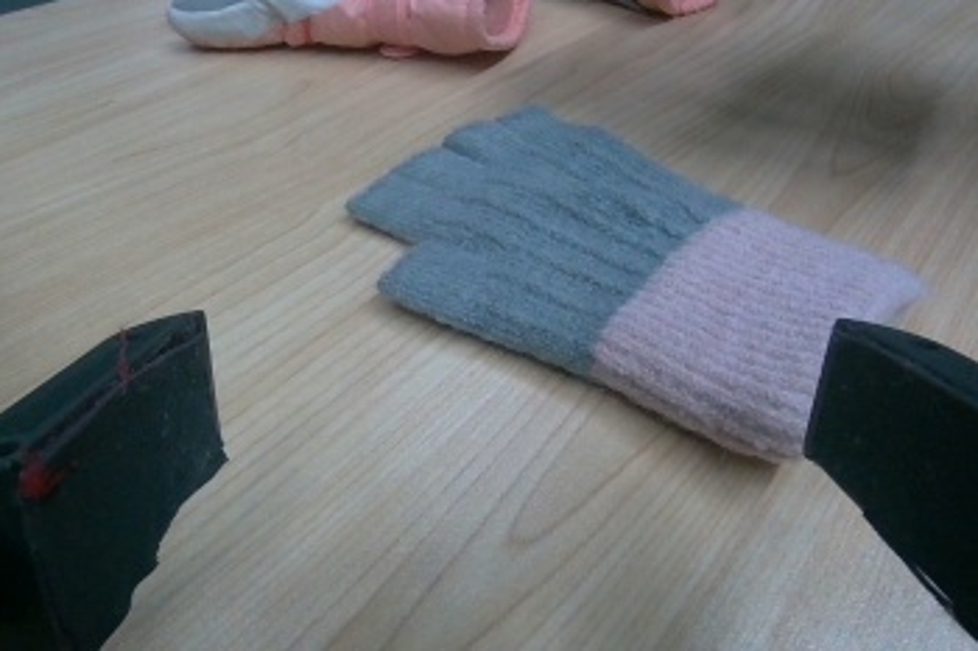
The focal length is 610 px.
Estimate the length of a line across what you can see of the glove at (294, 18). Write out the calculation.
Physical size ≈ 18.8 cm
Edges: (169, 18), (523, 18)
Apparent size = 523 - 169 = 354 px
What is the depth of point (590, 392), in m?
0.154
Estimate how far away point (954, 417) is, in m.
0.066
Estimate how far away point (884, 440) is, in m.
0.075
